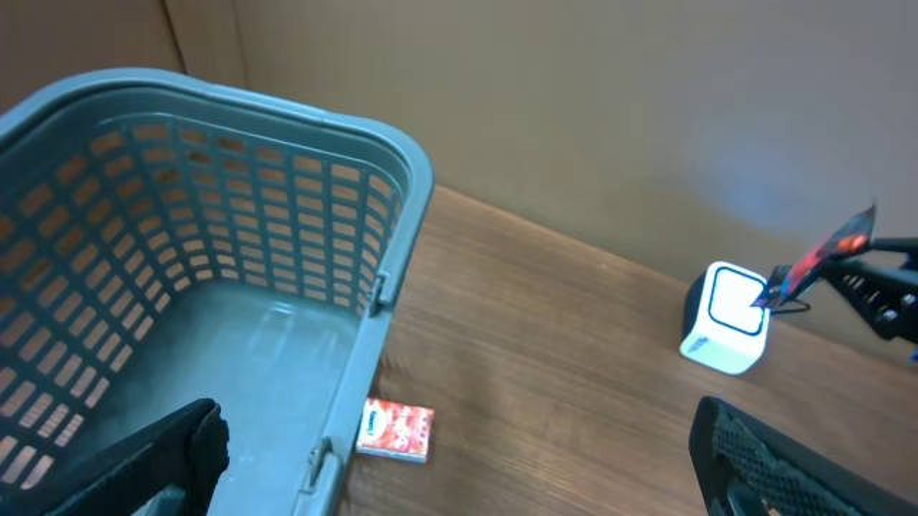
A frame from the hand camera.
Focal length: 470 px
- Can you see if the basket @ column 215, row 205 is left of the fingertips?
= yes
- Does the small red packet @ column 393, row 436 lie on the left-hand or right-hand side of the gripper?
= left
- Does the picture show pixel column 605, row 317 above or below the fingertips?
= above
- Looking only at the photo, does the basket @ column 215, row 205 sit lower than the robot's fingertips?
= no
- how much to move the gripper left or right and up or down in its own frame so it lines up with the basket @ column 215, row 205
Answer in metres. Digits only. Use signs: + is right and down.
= -0.242, 0.081
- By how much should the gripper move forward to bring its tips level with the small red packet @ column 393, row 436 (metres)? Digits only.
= 0.276
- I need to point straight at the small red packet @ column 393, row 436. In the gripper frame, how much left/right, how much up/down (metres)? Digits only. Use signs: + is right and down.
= -0.068, 0.299
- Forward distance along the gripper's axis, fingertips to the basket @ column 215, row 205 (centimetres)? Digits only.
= 36.3
